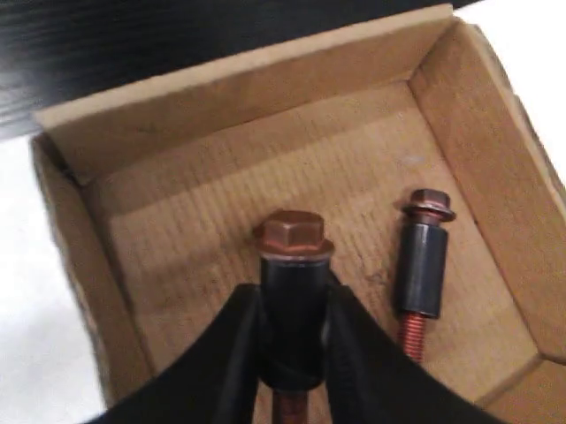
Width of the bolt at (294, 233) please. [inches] The bolt at (294, 233) has a width of 0.6in.
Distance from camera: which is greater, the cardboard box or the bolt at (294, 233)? Of the cardboard box and the bolt at (294, 233), the more distant from the viewpoint is the cardboard box.
